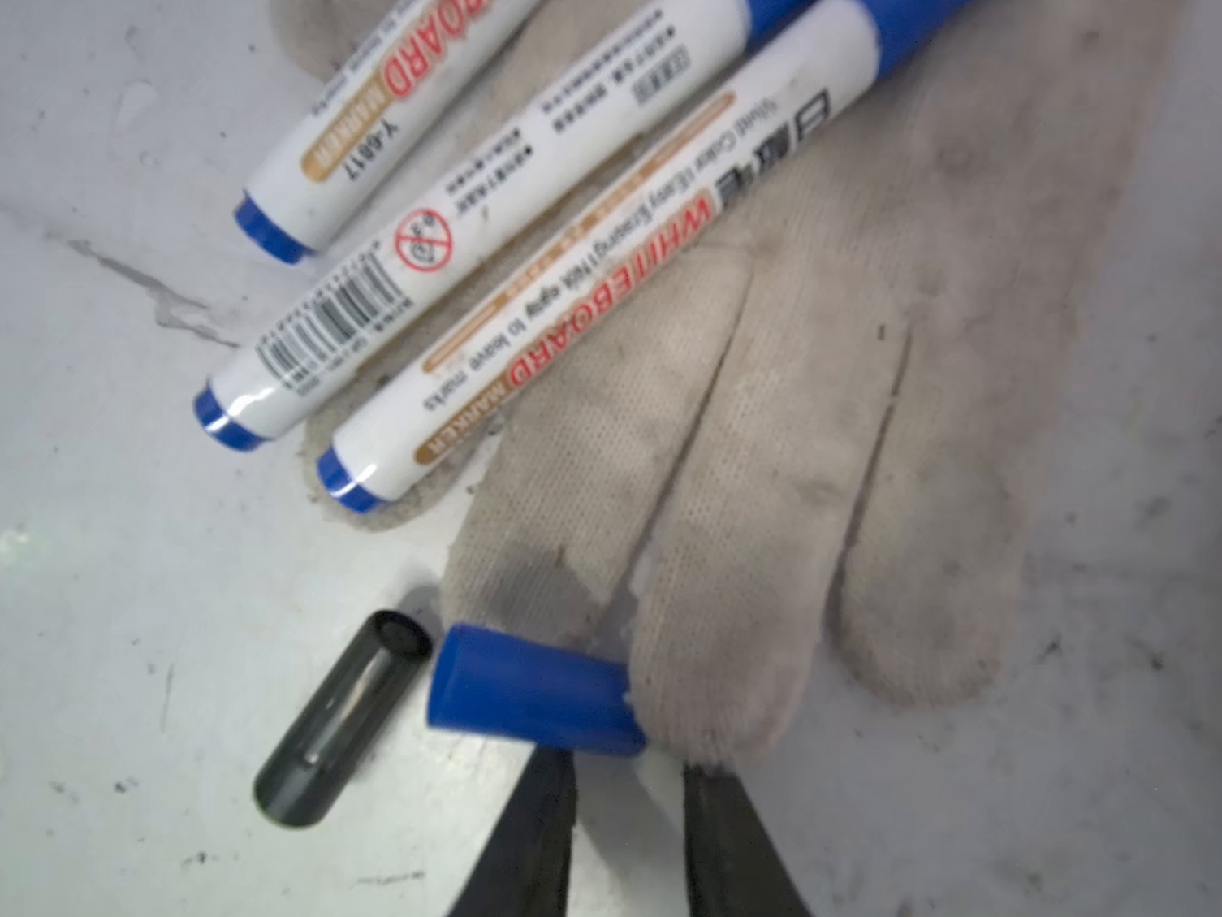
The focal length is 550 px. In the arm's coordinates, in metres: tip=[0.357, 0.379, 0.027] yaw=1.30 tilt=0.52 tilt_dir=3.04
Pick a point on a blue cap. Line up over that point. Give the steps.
Blue cap: at (509, 688)
Going straight down, the gripper lands at: (616, 758)
Error right in the image ≈ -0.014 m
Error up in the image ≈ 0.018 m
Image right, in the arm's axes = (cos(yaw), sin(yaw)) = (cos(1.30), sin(1.30)) = (0.267, 0.964)
Image up, in the arm's axes = (-sin(yaw), cos(yaw)) = (-0.964, 0.267)
Move = error right × image right + error up × image up = -0.014 × (0.267, 0.964) + 0.018 × (-0.964, 0.267) = (-0.021, -0.009) m
Goal = tip + move = (0.357, 0.379) + (-0.021, -0.009) = (0.336, 0.370) m
Distance to move = √((-0.021)² + (-0.009)²) = 0.023 m
Lined up already (within 0.02 m)? 0.023 ≥ 0.02, so no
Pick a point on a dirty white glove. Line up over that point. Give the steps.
Dirty white glove: at (796, 424)
Going straight down, the gripper lands at: (616, 758)
Error right in the image ≈ 0.030 m
Error up in the image ≈ 0.054 m
Image right, in the arm's axes = (cos(yaw), sin(yaw)) = (cos(1.30), sin(1.30)) = (0.267, 0.964)
Image up, in the arm's axes = (-sin(yaw), cos(yaw)) = (-0.964, 0.267)
Move = error right × image right + error up × image up = 0.030 × (0.267, 0.964) + 0.054 × (-0.964, 0.267) = (-0.044, 0.043) m
Goal = tip + move = (0.357, 0.379) + (-0.044, 0.043) = (0.313, 0.422) m
Distance to move = √((-0.044)² + 0.043²) = 0.062 m
Lined up already (within 0.02 m)? 0.062 ≥ 0.02, so no
